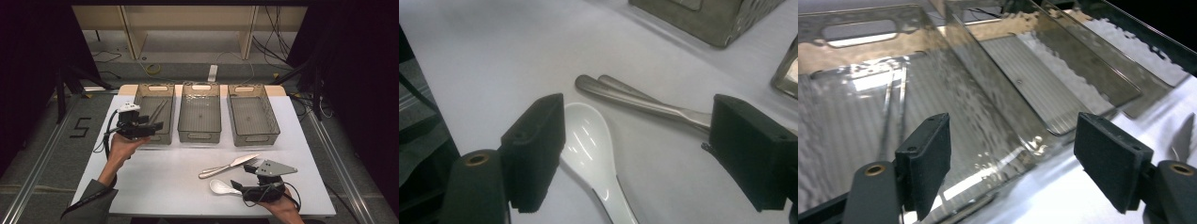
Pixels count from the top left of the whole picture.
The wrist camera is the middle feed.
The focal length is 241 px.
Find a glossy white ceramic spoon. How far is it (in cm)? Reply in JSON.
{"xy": [588, 142], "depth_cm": 19.3}
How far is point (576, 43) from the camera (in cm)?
28.3
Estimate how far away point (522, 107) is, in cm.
22.7
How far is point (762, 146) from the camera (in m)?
0.071
